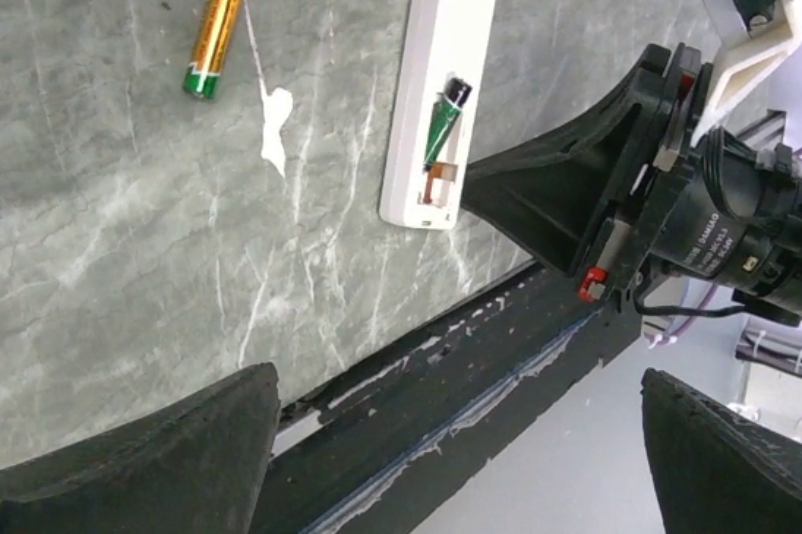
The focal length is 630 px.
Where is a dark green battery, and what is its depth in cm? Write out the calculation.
Position in the image: (455, 94)
Edges: (424, 157), (463, 80)
Span in the image = sqrt((463 - 424)^2 + (157 - 80)^2) = 86 px
Real span: about 3.9 cm
Distance from the camera = focal length * real span / span in the image = 630 * 3.9 / 86 = 28.6 cm
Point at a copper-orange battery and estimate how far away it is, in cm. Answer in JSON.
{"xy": [223, 3], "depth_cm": 21.0}
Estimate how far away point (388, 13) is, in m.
0.272
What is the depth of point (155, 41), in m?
0.205
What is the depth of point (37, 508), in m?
0.069
